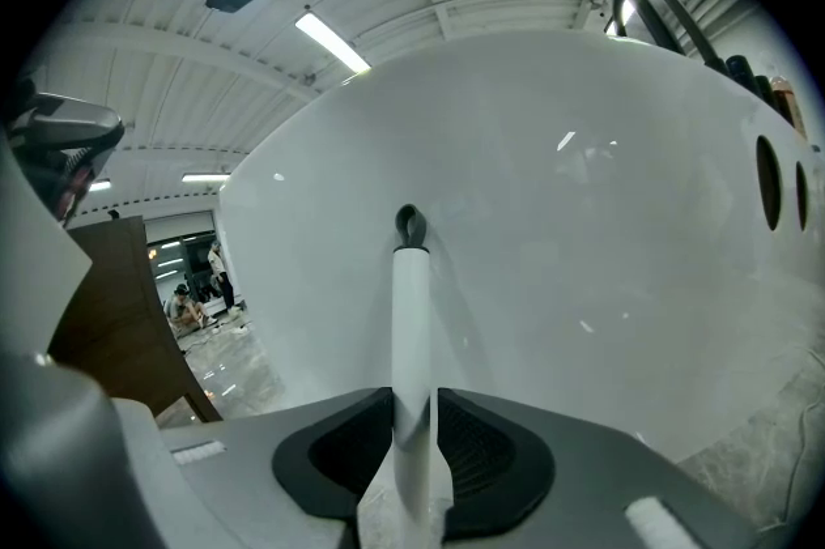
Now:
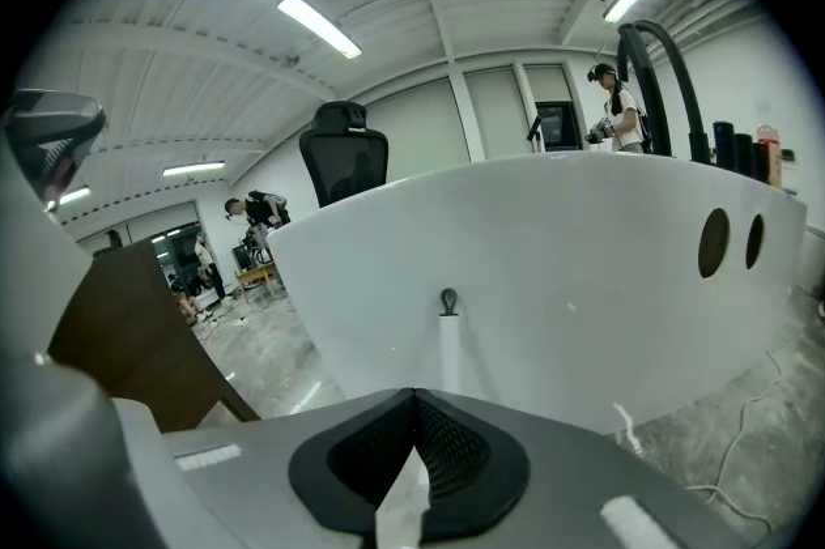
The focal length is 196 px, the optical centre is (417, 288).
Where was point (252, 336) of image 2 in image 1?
[247, 344]
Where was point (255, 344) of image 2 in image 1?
[247, 352]
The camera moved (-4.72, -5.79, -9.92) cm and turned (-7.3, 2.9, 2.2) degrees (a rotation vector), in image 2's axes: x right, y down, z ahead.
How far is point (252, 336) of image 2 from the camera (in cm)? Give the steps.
Same point in image 1: (247, 344)
Lens distortion: too large to triangulate
Depth by eye ≈ 129.7 cm
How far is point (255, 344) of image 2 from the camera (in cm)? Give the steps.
Same point in image 1: (247, 352)
Lens distortion: too large to triangulate
Depth by eye ≈ 115.8 cm
